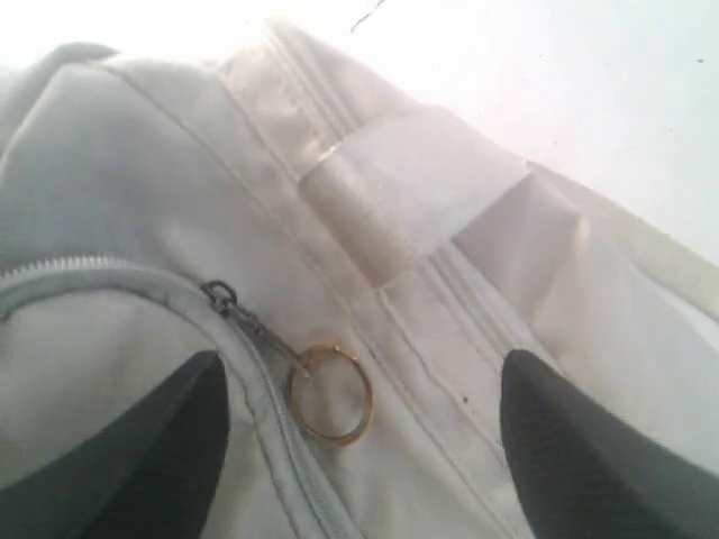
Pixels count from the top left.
Prompt: TCP to the grey zipper at <146, 285>, side/vertical/depth components?
Response: Left 5.5 centimeters / up 1.5 centimeters / forward 2.9 centimeters

